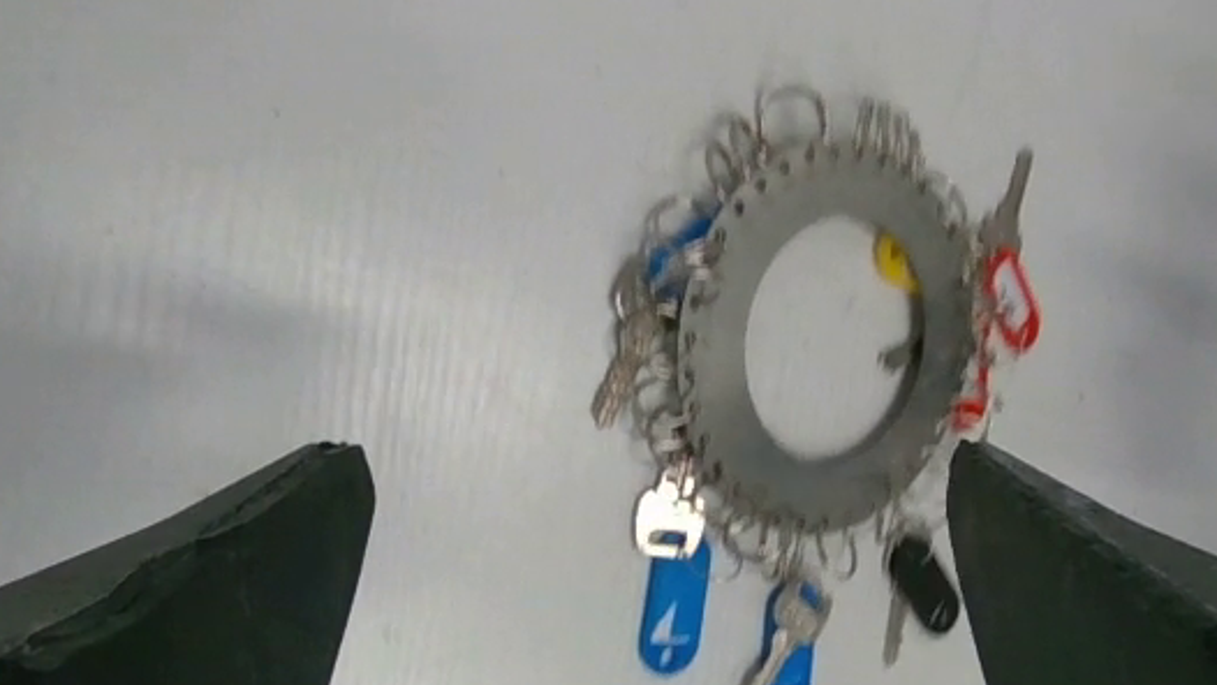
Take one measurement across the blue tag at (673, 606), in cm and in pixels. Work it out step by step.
Actual size: about 3.7 cm
Edge pixels: (665, 675), (680, 560)
Size in pixels = sqrt((680 - 665)^2 + (675 - 560)^2) = 116 px
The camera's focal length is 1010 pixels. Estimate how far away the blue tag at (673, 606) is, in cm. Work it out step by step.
Depth = focal length * actual size / size in pixels = 1010 * 3.7 / 116 = 32.2 cm
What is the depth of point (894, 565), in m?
0.375
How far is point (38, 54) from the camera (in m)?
0.226
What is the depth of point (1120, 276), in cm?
44.4
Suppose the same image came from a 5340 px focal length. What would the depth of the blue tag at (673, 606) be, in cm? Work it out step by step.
Depth = focal length * actual size / size in pixels = 5340 * 3.7 / 116 = 170.3 cm
